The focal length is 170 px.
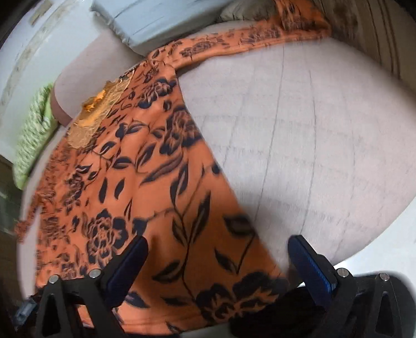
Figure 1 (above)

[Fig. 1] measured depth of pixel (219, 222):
11.7 cm
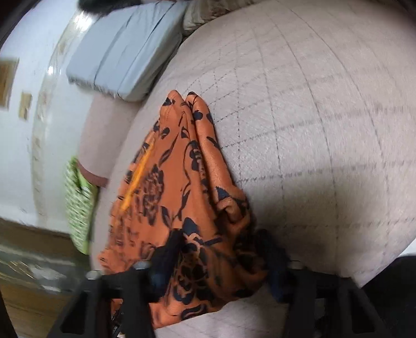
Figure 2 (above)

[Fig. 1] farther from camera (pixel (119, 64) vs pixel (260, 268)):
pixel (119, 64)
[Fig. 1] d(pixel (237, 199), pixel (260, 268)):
5.2 cm
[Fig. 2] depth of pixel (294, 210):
9.8 cm
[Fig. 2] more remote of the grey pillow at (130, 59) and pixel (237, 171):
the grey pillow at (130, 59)
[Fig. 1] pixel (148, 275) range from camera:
11.2 cm
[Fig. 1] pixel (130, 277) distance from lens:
7.6 cm
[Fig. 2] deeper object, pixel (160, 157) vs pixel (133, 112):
pixel (133, 112)
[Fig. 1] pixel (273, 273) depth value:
8.9 cm
